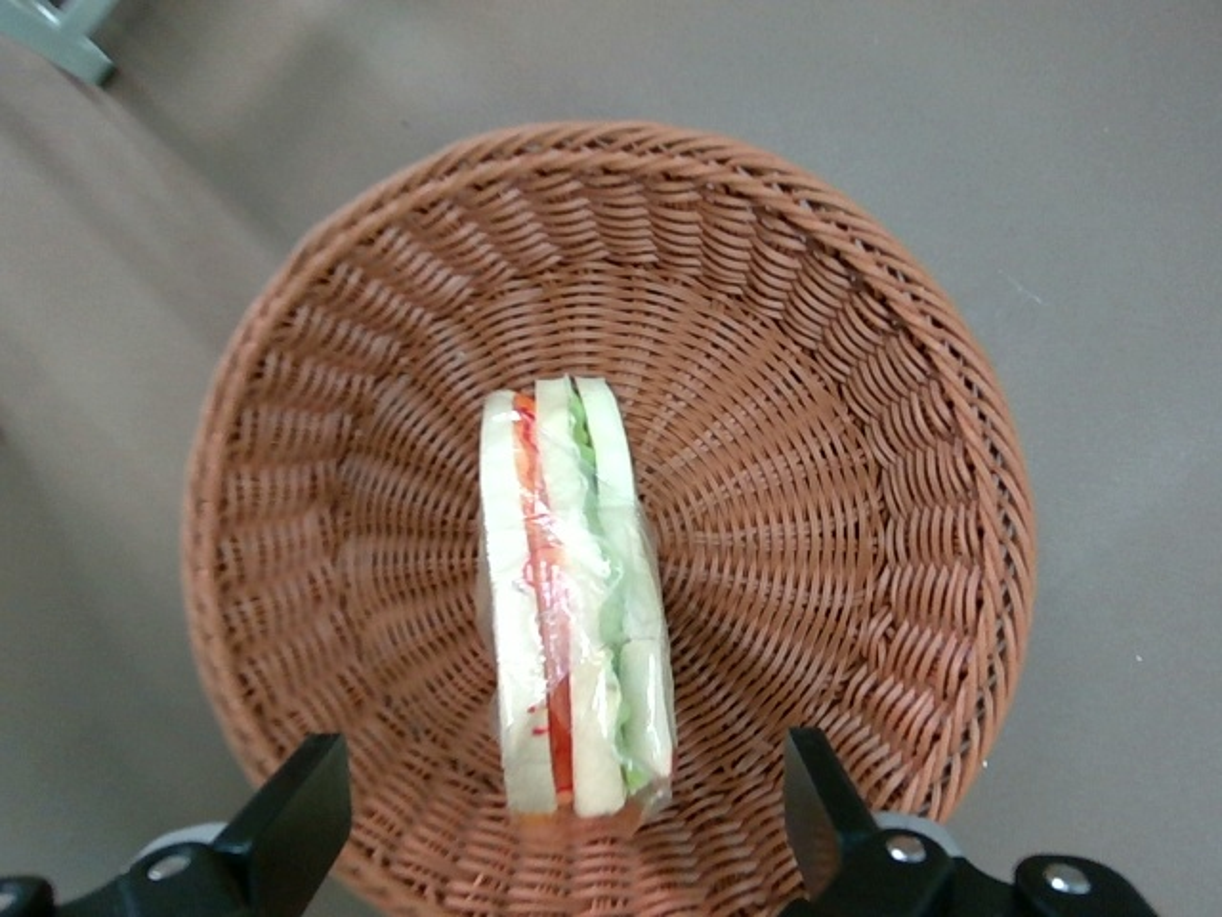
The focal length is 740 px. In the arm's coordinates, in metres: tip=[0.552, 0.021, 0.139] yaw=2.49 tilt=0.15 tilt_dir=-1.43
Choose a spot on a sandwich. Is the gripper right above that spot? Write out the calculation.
Sandwich: pixel (569, 612)
Going straight down, the gripper lands at: (584, 657)
Error right in the image ≈ -0.005 m
Error up in the image ≈ 0.010 m
Image right, in the arm's axes = (cos(yaw), sin(yaw)) = (cos(2.49), sin(2.49)) = (-0.795, 0.606)
Image up, in the arm's axes = (-sin(yaw), cos(yaw)) = (-0.606, -0.795)
Move = error right × image right + error up × image up = -0.005 × (-0.795, 0.606) + 0.010 × (-0.606, -0.795) = (-0.002, -0.011) m
Goal = tip + move = (0.552, 0.021) + (-0.002, -0.011) = (0.550, 0.010) m
Distance to move = √((-0.002)² + (-0.011)²) = 0.011 m
Lined up (within 0.02 m)? 0.011 < 0.02, so yes
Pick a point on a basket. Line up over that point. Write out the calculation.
Basket: pixel (841, 421)
Going straight down, the gripper lands at: (584, 657)
Error right in the image ≈ 0.085 m
Error up in the image ≈ 0.063 m
Image right, in the arm's axes = (cos(yaw), sin(yaw)) = (cos(2.49), sin(2.49)) = (-0.795, 0.606)
Image up, in the arm's axes = (-sin(yaw), cos(yaw)) = (-0.606, -0.795)
Move = error right × image right + error up × image up = 0.085 × (-0.795, 0.606) + 0.063 × (-0.606, -0.795) = (-0.106, 0.001) m
Goal = tip + move = (0.552, 0.021) + (-0.106, 0.001) = (0.446, 0.022) m
Distance to move = √((-0.106)² + 0.001²) = 0.106 m
Lined up before the move (within 0.02 m)? 0.106 ≥ 0.02, so no
